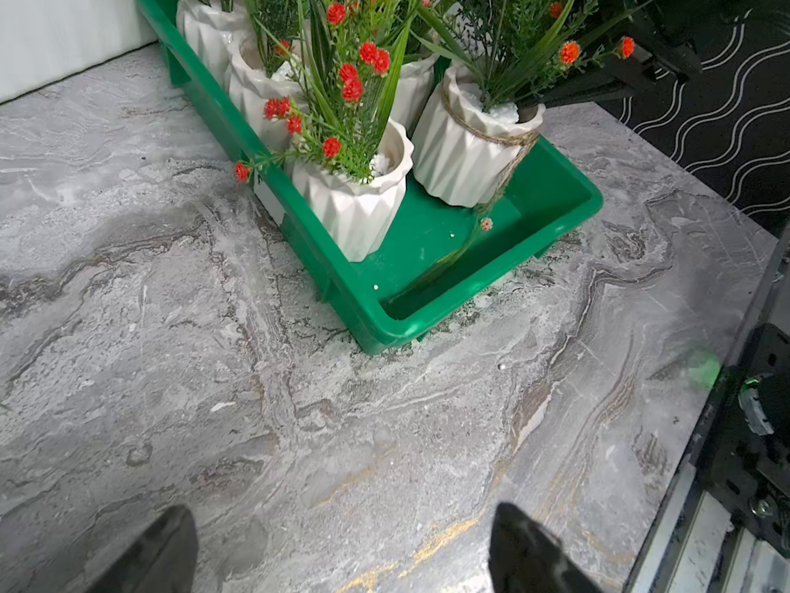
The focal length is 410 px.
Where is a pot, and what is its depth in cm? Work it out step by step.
Position in the image: (466, 160)
Edge pixels: (420, 117), (515, 164)
Size in the image = √((515 - 420)² + (164 - 117)²) = 106 px
True size ≈ 8.5 cm
Depth = focal length × true size / size in the image = 410 × 8.5 / 106 = 32.9 cm
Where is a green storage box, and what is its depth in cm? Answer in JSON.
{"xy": [551, 198], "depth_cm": 36.7}
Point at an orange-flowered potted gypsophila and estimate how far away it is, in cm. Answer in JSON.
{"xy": [352, 206], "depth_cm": 27.1}
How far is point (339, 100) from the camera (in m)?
0.202
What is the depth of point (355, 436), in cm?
26.4
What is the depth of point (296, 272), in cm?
31.6
